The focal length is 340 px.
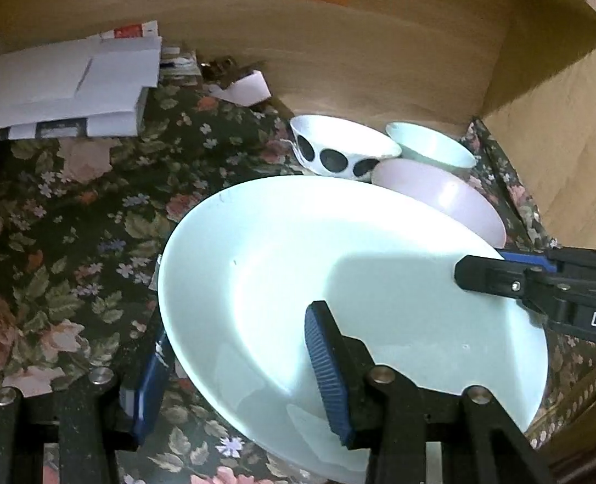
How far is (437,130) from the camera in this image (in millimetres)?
558

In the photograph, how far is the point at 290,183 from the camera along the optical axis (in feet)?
0.622

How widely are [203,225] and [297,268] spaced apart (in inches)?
1.97

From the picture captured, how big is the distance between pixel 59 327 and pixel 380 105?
51.2cm

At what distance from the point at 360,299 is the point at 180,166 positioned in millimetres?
271

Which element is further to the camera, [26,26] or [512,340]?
[26,26]

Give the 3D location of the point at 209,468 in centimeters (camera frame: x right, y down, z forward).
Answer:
(-4.6, 13.7, 16.3)

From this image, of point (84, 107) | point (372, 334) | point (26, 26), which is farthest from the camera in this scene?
point (26, 26)

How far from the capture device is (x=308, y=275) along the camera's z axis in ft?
0.542

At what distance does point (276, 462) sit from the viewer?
0.578 ft

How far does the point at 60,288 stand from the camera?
21.7 cm

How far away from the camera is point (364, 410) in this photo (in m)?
0.075

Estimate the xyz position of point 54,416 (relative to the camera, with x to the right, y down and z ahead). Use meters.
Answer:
(-0.058, 0.046, 0.059)

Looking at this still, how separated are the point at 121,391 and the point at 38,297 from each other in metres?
0.209

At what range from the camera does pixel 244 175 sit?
14.56 inches

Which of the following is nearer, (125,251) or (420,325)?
(420,325)

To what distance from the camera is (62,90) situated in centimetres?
19.7

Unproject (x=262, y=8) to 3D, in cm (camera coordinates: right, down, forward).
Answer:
(-3.3, -28.9, 34.4)

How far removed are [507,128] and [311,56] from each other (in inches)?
14.37

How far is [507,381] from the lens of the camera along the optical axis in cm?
13.5

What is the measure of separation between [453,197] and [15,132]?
450 millimetres

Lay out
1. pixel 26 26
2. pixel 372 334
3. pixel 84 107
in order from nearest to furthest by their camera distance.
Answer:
pixel 372 334, pixel 84 107, pixel 26 26

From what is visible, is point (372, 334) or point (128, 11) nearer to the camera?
point (372, 334)
